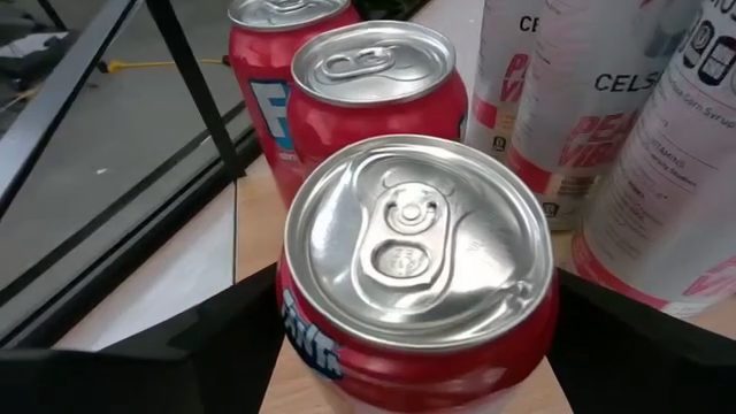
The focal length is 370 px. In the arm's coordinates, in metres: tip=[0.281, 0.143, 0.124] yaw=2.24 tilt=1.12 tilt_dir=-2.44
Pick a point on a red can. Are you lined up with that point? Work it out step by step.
Red can: at (416, 286)
Going straight down, the gripper lands at: (405, 275)
Offset right in the picture: about 0.001 m
Offset up in the picture: about -0.025 m
Picture right, in the arm's axes = (cos(yaw), sin(yaw)) = (cos(2.24), sin(2.24)) = (-0.620, 0.784)
Picture up, in the arm's axes = (-sin(yaw), cos(yaw)) = (-0.784, -0.620)
Move = offset right * picture right + offset up * picture up = 0.001 * (-0.620, 0.784) + (-0.025) * (-0.784, -0.620) = (0.019, 0.016) m
New position = tip + move = (0.281, 0.143) + (0.019, 0.016) = (0.300, 0.159) m
Distance to move = sqrt(0.019^2 + 0.016^2) = 0.025 m
Lined up (within 0.02 m)? 0.025 >= 0.02, so no
